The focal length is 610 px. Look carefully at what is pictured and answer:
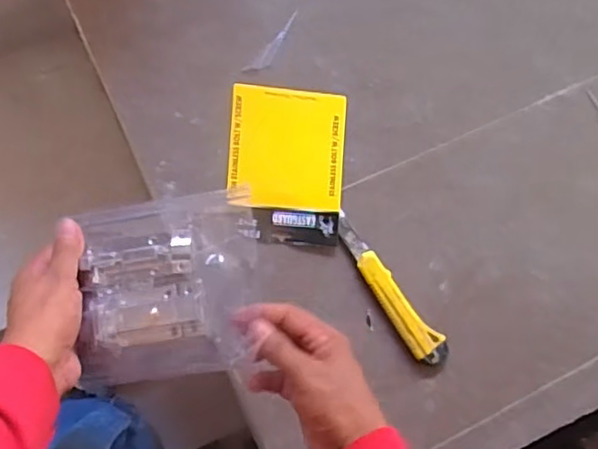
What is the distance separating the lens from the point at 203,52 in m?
0.652

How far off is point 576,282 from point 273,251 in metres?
0.375

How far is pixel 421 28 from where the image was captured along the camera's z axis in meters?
0.725

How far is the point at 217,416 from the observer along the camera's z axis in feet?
3.206

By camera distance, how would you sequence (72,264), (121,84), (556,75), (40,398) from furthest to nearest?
(556,75) → (121,84) → (72,264) → (40,398)

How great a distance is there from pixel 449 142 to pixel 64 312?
1.539ft

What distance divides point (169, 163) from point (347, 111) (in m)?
0.205

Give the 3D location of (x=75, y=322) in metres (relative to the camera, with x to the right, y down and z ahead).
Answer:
(-0.166, 0.073, 0.445)

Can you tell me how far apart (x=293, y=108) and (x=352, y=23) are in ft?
0.406

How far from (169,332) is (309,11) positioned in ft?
1.296

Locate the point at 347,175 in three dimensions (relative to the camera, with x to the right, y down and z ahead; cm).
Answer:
(5.4, -5.4, 67.3)

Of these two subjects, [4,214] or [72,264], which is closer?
[72,264]

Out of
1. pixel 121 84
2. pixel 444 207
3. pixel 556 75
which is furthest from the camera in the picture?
pixel 556 75

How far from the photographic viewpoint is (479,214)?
71.1 centimetres

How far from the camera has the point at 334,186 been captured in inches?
26.13

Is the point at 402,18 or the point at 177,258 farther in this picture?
the point at 402,18

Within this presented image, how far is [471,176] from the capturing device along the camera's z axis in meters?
0.716

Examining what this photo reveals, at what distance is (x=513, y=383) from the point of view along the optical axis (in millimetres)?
718

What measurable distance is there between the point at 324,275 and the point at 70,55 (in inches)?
16.25

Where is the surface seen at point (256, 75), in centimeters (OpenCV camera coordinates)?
(-4.6, -15.9, 65.2)

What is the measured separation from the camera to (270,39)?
66.4 cm

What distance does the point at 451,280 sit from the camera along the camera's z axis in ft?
2.288

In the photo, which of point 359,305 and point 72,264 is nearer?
point 72,264
